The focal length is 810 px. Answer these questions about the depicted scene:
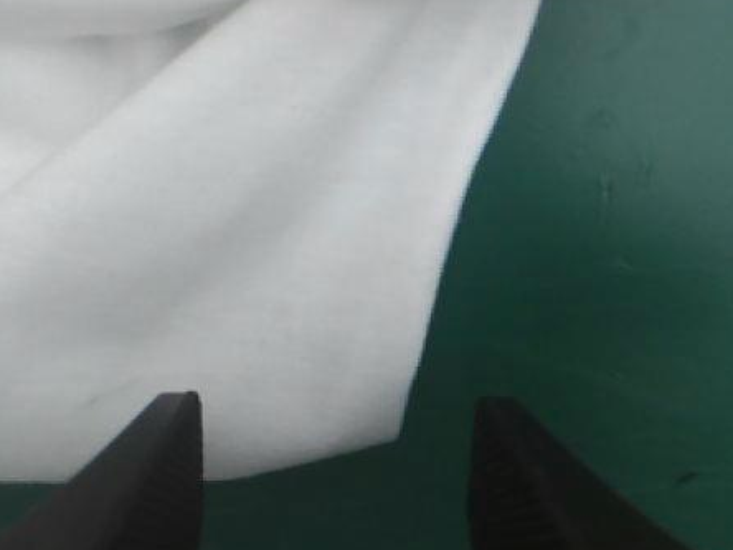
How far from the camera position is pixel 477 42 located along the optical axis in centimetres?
12.7

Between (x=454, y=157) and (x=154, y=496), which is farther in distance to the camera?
(x=454, y=157)

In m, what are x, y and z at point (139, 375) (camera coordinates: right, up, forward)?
(-0.041, -0.018, 0.148)

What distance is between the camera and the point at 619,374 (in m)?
0.143

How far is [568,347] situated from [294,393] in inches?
1.90

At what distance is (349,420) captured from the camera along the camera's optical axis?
0.148m

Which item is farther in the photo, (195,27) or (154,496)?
(195,27)

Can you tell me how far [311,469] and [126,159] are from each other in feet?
0.222

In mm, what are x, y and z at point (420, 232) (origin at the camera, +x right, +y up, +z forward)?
(9, 7, 136)

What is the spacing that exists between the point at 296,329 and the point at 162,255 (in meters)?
0.026

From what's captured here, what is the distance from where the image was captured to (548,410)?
147 millimetres

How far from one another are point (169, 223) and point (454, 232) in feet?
0.158

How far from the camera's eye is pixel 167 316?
0.143 meters

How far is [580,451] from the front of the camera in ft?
0.487

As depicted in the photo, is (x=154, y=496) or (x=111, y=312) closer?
(x=154, y=496)

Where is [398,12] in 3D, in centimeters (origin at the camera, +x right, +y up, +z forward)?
(0.5, 4.0, 12.3)

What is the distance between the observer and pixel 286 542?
0.528ft

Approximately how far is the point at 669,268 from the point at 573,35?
0.135ft

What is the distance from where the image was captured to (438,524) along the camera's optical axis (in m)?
0.156

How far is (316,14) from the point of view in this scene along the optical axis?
0.122m

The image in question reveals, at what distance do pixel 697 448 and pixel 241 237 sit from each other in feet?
0.284
